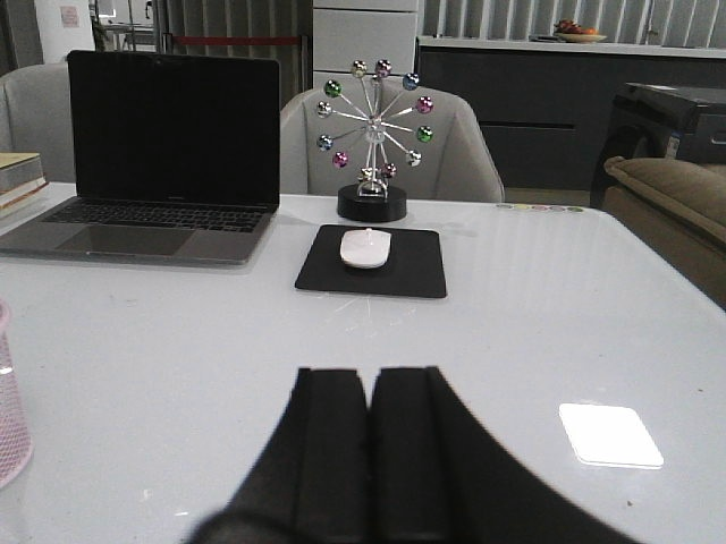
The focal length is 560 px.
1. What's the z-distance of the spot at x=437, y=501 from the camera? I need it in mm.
80
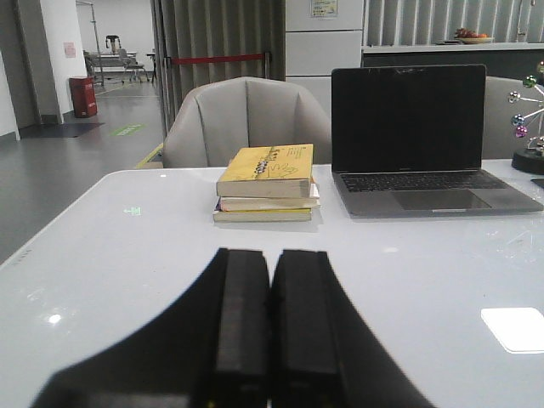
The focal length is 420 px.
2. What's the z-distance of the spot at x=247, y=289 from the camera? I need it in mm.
97
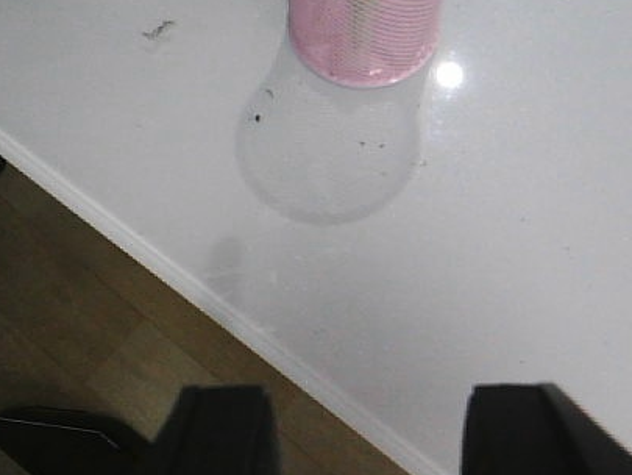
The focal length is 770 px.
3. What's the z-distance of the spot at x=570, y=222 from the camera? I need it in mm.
371
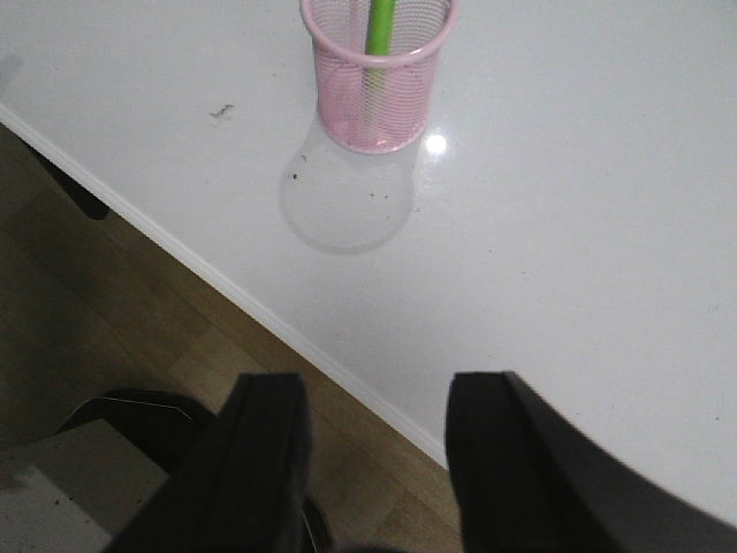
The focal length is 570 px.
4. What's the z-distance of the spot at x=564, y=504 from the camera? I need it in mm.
76
